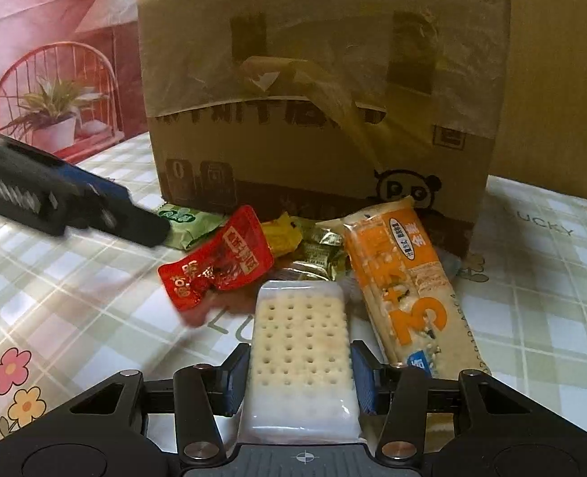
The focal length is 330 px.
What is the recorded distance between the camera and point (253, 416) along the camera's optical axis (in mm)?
109

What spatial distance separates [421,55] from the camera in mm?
173

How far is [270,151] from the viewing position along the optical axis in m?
0.251

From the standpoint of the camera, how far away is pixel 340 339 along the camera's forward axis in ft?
0.455

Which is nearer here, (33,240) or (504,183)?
(33,240)

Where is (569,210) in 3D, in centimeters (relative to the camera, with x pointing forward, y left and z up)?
(32.7, -35.2, 4.8)

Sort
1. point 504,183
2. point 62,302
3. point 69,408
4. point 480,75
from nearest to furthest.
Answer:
point 69,408 → point 480,75 → point 62,302 → point 504,183

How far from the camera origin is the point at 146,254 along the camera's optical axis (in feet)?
0.843

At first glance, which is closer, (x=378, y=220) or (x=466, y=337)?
(x=466, y=337)

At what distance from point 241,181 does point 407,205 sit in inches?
5.84

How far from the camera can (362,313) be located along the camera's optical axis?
17.5 cm

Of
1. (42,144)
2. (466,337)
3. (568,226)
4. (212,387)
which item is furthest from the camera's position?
(42,144)

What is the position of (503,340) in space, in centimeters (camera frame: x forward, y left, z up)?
(16.7, -12.5, -5.8)

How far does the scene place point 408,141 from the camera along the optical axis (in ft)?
0.668

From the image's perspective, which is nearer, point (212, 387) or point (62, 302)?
point (212, 387)

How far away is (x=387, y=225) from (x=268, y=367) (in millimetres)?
90

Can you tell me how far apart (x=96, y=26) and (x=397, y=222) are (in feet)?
3.450

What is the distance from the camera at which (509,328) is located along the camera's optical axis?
0.174 metres

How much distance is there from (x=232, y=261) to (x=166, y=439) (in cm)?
12.2

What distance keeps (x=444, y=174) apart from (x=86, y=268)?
0.283 metres

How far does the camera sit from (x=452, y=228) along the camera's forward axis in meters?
0.219

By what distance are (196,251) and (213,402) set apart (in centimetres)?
16.4

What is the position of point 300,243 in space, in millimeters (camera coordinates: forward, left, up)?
(240, -5, -4)
